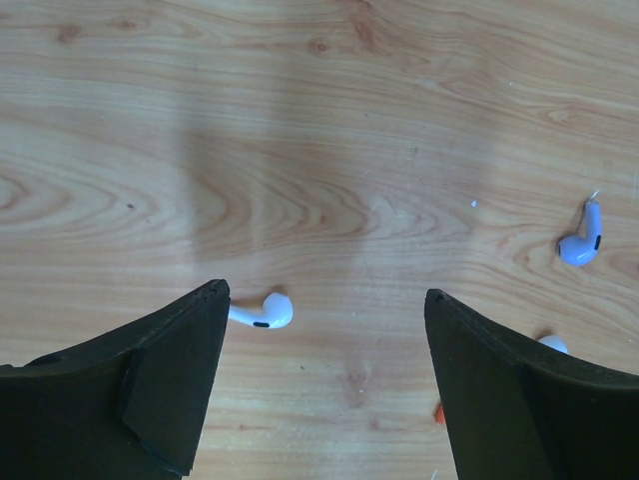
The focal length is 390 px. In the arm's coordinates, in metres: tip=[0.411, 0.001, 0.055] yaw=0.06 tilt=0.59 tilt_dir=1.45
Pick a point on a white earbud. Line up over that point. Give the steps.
White earbud: at (276, 315)
Where the gripper would land: (314, 256)
Offset right in the picture ~ -0.020 m
Offset up in the picture ~ -0.026 m
Picture right, in the arm's axes = (cos(yaw), sin(yaw)) = (cos(0.06), sin(0.06)) = (0.998, 0.060)
Picture up, in the arm's axes = (-sin(yaw), cos(yaw)) = (-0.060, 0.998)
Move = offset right * picture right + offset up * picture up = -0.020 * (0.998, 0.060) + (-0.026) * (-0.060, 0.998) = (-0.018, -0.027) m
Goal = tip + move = (0.411, 0.001) + (-0.018, -0.027) = (0.393, -0.026) m
Length of the move = sqrt((-0.018)**2 + (-0.027)**2) = 0.032 m
Lined up before the move (within 0.02 m)? 0.032 >= 0.02, so no
